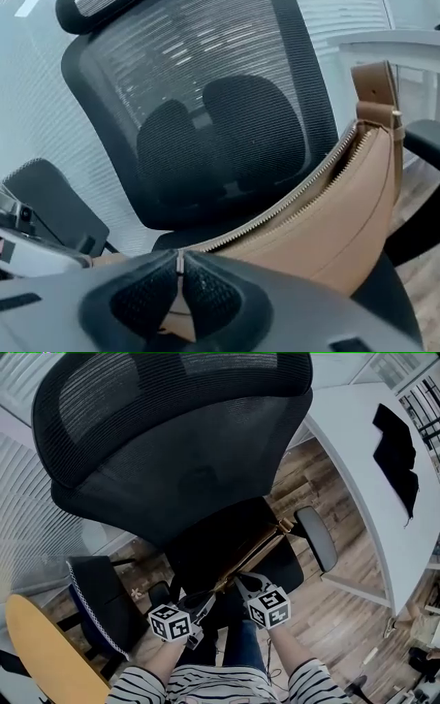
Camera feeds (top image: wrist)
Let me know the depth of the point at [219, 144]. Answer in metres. About 0.283m.
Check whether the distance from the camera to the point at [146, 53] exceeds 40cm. nope
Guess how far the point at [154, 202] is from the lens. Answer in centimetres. Around 33.0cm.
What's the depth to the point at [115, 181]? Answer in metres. Roughly 0.525m from the viewpoint.
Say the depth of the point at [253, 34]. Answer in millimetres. About 215mm.
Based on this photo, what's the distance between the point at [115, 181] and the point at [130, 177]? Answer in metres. That's roughly 0.312m.
